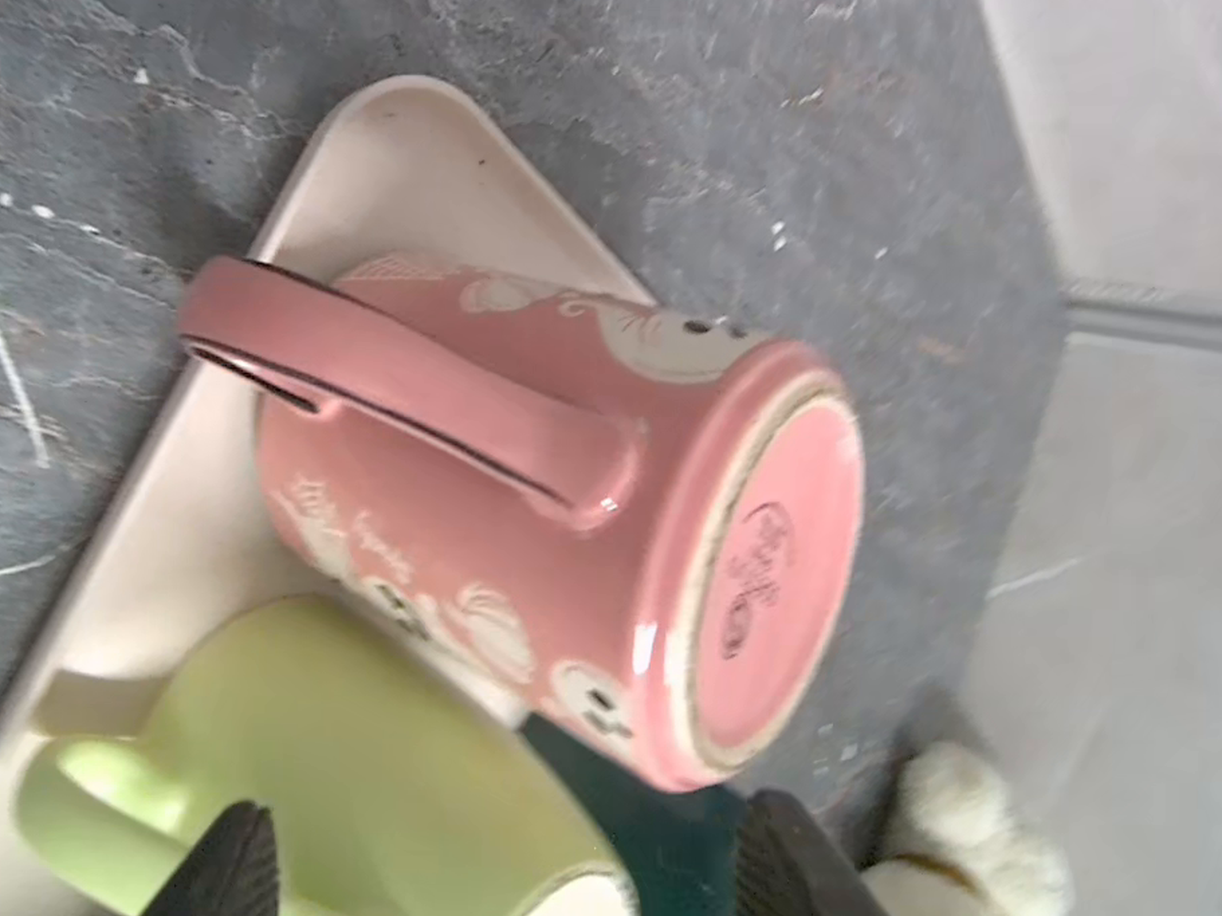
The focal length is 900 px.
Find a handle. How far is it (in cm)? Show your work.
Position in the image: (301, 337)
Edges: (187, 289), (627, 493)
Apparent size = sqrt((627 - 187)**2 + (493 - 289)**2) = 485 px
True size ~ 8.8 cm
Distance from the camera = focal length * true size / apparent size = 900 * 8.8 / 485 = 16.3 cm
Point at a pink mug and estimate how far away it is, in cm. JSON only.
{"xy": [569, 471], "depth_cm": 15.2}
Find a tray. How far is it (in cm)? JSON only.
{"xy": [408, 169], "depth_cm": 24.4}
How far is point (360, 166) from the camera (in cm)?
23.2
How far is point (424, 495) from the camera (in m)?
0.178
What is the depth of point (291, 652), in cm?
22.0
